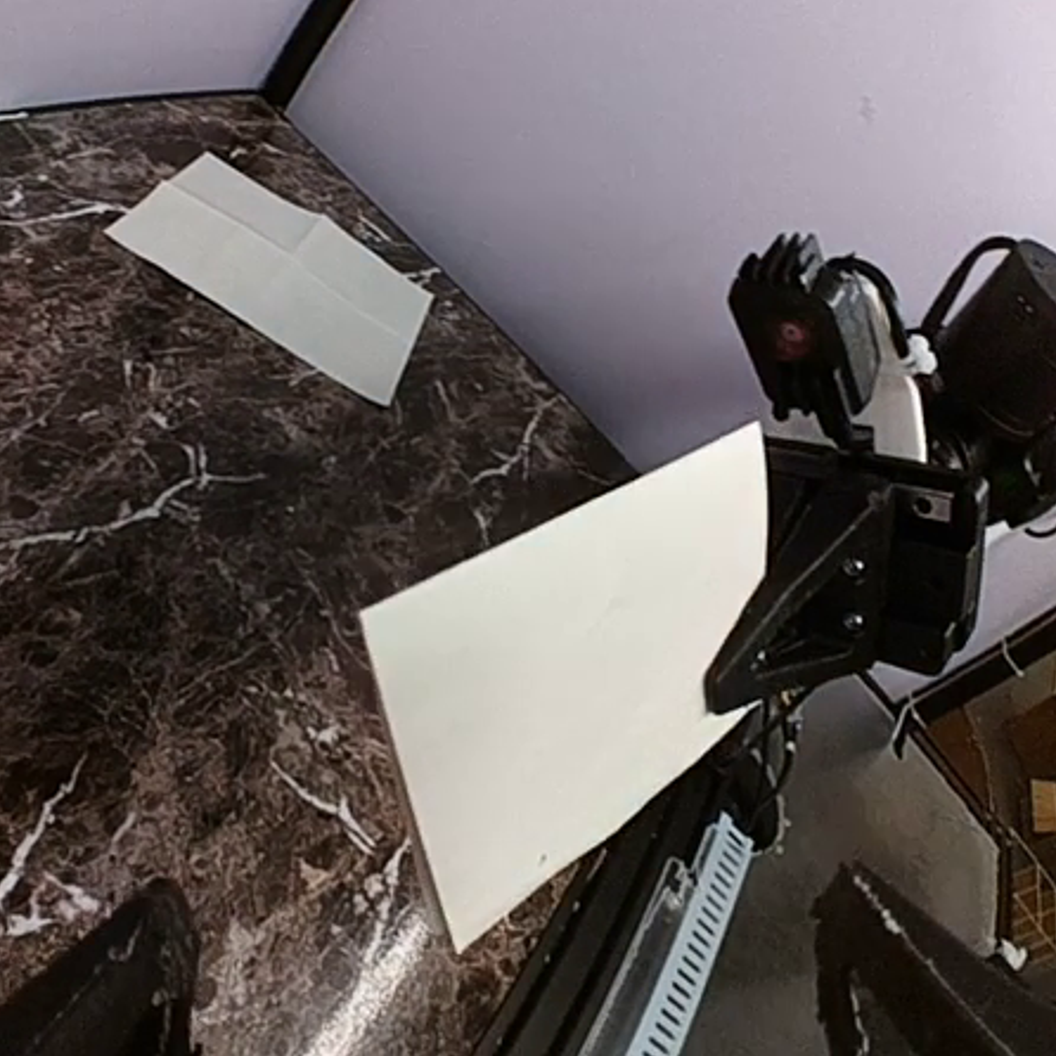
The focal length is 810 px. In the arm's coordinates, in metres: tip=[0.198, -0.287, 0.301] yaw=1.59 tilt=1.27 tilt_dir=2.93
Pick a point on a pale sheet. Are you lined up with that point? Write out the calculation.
Pale sheet: pixel (541, 668)
Going straight down, the gripper lands at: (100, 1025)
Offset right in the image ≈ 0.033 m
Offset up in the image ≈ 0.068 m
Image right, in the arm's axes = (cos(yaw), sin(yaw)) = (cos(1.59), sin(1.59)) = (-0.019, 1.000)
Image up, in the arm's axes = (-sin(yaw), cos(yaw)) = (-1.000, -0.019)
Move = offset right × image right + offset up × image up = 0.033 × (-0.019, 1.000) + 0.068 × (-1.000, -0.019) = (-0.069, 0.032) m
Target = tip + move = (0.198, -0.287) + (-0.069, 0.032) = (0.129, -0.255) m
Distance to move = √((-0.069)² + 0.032²) = 0.076 m
Lined up (within 0.02 m)? 0.076 ≥ 0.02, so no
